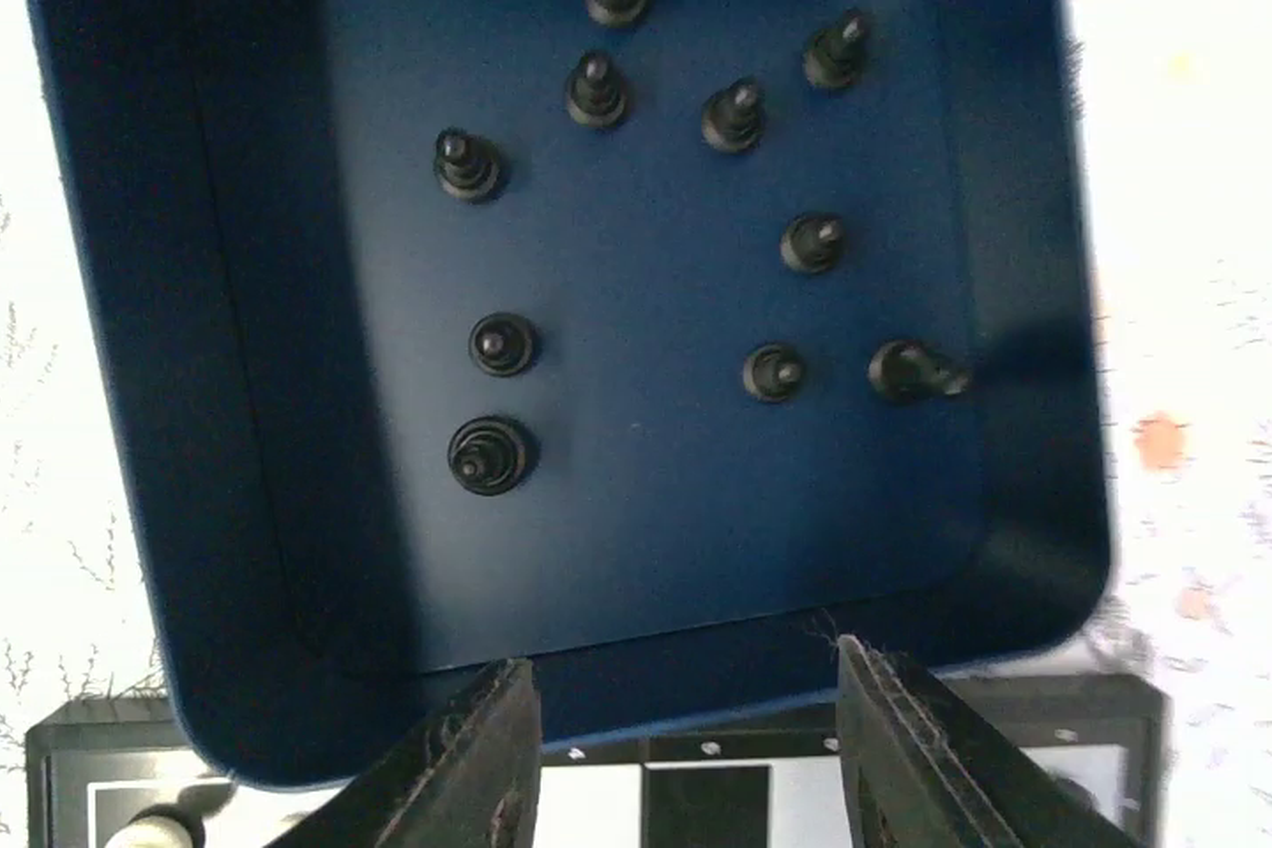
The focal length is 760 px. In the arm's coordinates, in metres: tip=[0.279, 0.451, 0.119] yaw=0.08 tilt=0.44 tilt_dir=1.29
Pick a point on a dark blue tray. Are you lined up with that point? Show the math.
Dark blue tray: at (721, 529)
Going straight down, the gripper lands at: (646, 548)
Gap right in the picture ≈ 0.019 m
Gap up in the picture ≈ 0.004 m
Picture right, in the arm's axes = (cos(yaw), sin(yaw)) = (cos(0.08), sin(0.08)) = (0.997, 0.080)
Picture up, in the arm's axes = (-sin(yaw), cos(yaw)) = (-0.080, 0.997)
Move = gap right × picture right + gap up × picture up = 0.019 × (0.997, 0.080) + 0.004 × (-0.080, 0.997) = (0.019, 0.006) m
New position = tip + move = (0.279, 0.451) + (0.019, 0.006) = (0.298, 0.457) m
Length of the move = √(0.019² + 0.006²) = 0.01992 m
Lined up (within 0.02 m)? 0.01992 < 0.02, so yes
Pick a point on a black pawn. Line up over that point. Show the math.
Black pawn: at (735, 106)
Going straight down, the gripper lands at: (646, 548)
Gap right in the picture ≈ 0.021 m
Gap up in the picture ≈ 0.106 m
Picture right, in the arm's axes = (cos(yaw), sin(yaw)) = (cos(0.08), sin(0.08)) = (0.997, 0.080)
Picture up, in the arm's axes = (-sin(yaw), cos(yaw)) = (-0.080, 0.997)
Move = gap right × picture right + gap up × picture up = 0.021 × (0.997, 0.080) + 0.106 × (-0.080, 0.997) = (0.012, 0.107) m
New position = tip + move = (0.279, 0.451) + (0.012, 0.107) = (0.291, 0.558) m
Length of the move = √(0.012² + 0.107²) = 0.108 m
Lined up before the move (within 0.02 m)? 0.108 ≥ 0.02, so no
